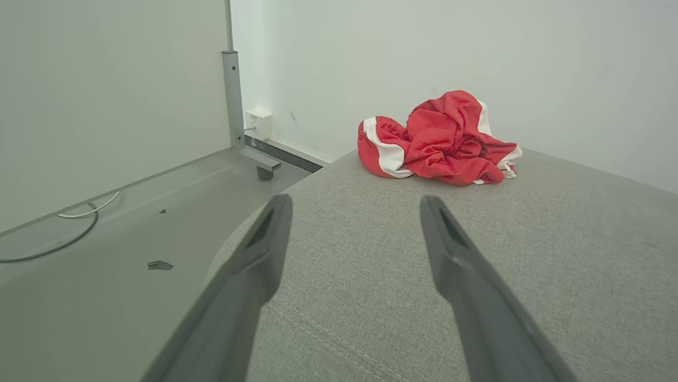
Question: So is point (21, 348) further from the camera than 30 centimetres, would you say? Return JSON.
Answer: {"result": true}

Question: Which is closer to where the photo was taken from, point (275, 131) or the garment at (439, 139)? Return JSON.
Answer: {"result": "garment at (439, 139)"}

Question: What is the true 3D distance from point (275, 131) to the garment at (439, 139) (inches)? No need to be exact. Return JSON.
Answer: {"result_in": 32}

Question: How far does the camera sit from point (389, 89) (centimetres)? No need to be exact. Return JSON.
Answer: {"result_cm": 83}

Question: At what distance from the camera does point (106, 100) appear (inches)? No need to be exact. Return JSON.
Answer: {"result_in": 28}

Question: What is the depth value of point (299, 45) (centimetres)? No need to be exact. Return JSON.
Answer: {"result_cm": 94}

